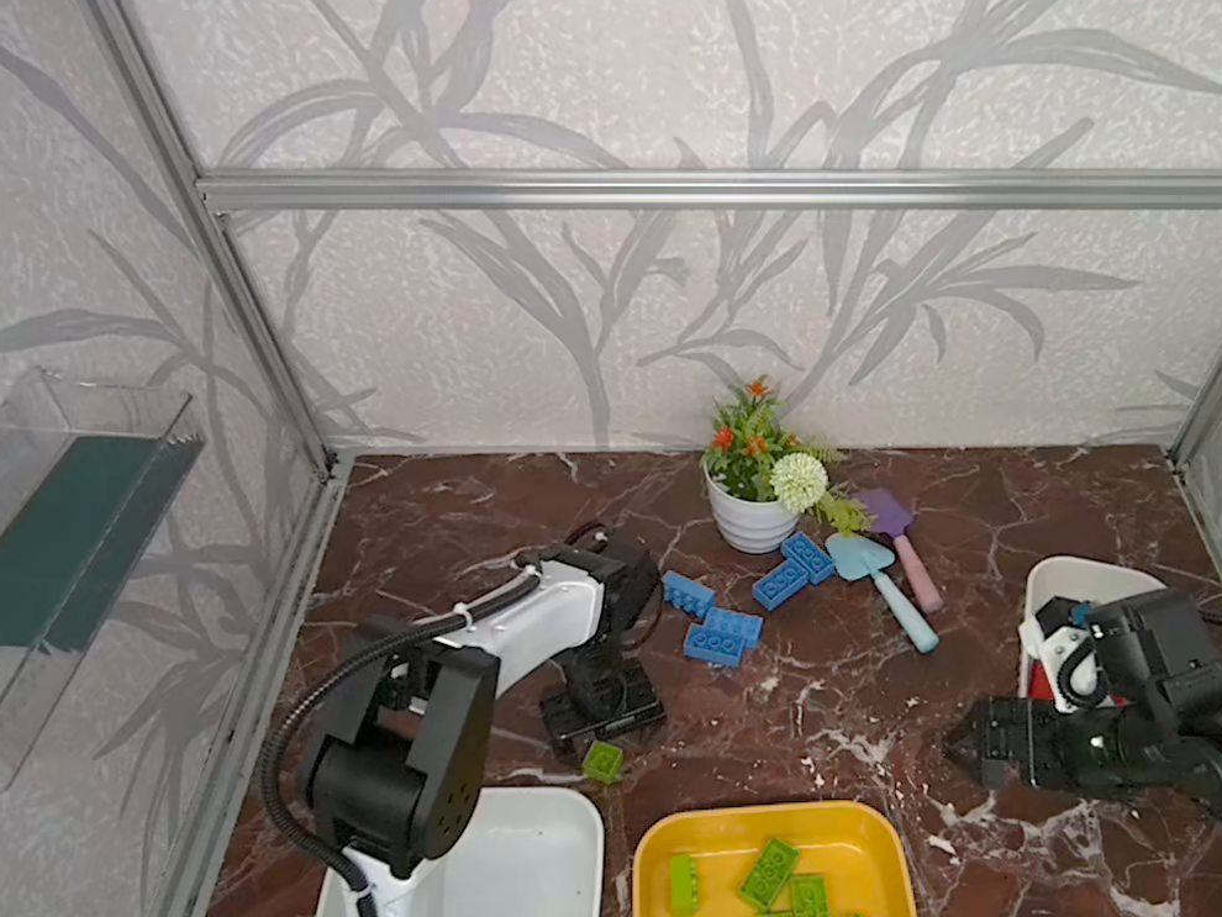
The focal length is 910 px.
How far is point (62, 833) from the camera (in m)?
0.795
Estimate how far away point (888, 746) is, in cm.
96.5
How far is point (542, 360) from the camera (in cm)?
115.8
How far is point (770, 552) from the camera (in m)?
1.116
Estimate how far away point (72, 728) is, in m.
0.809
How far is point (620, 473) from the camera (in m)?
1.219
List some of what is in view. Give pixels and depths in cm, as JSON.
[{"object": "green lego", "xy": [764, 879], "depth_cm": 85.1}, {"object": "potted flower plant", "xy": [764, 480], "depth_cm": 101.3}, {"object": "purple pink toy shovel", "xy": [888, 514], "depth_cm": 116.2}, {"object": "teal toy shovel", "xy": [854, 558], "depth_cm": 109.7}]
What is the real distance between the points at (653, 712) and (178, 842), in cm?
52.9
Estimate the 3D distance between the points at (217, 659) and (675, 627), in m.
0.525
